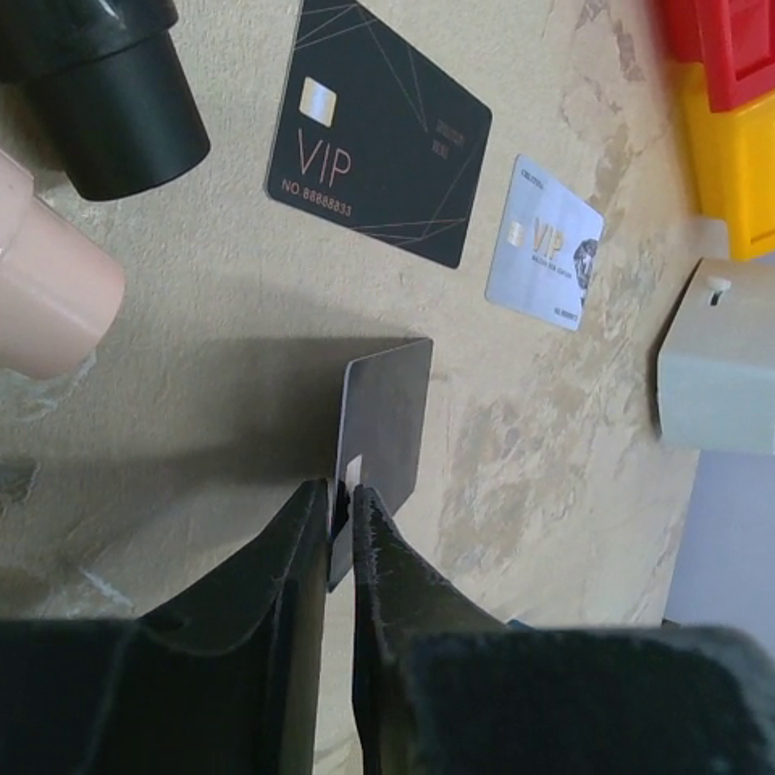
How far should the end effector advance along its axis to be level with the black card at [388, 423] (mm)? Tell me briefly.
Answer: Roughly 28 millimeters ahead of the tips.
Would the gripper have to move left or right to meet the black card at [388, 423]? Tell me briefly.
Answer: From what I can see, right.
